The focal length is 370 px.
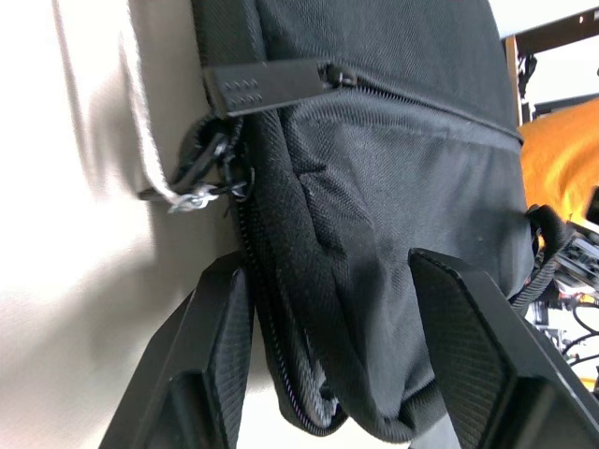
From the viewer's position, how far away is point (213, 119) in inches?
3.01

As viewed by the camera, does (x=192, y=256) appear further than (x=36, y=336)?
Yes

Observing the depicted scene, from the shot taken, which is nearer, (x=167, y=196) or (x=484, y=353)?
(x=484, y=353)

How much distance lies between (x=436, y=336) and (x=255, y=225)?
4.7 cm

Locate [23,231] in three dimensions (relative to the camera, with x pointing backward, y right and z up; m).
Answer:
(-0.070, -0.053, -0.001)

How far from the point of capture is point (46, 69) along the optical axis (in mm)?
75

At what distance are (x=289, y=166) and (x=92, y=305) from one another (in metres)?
0.051

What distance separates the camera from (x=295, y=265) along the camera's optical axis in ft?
0.259

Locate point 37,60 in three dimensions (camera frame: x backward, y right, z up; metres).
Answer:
(-0.073, -0.053, 0.033)

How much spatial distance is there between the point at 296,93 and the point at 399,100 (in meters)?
0.055

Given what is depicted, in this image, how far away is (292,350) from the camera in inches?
3.22

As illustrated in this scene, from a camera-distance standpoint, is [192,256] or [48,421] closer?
[48,421]

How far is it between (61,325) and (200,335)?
3.3 cm

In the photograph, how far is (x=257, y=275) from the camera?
0.266ft

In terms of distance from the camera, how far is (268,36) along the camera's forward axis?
3.33 inches

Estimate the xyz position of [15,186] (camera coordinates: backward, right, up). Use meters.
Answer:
(-0.069, -0.054, 0.007)

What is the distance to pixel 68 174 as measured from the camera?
0.252 ft

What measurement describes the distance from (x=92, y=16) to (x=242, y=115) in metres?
0.044

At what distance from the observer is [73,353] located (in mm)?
74

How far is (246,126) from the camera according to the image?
76mm

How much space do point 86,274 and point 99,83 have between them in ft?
0.140
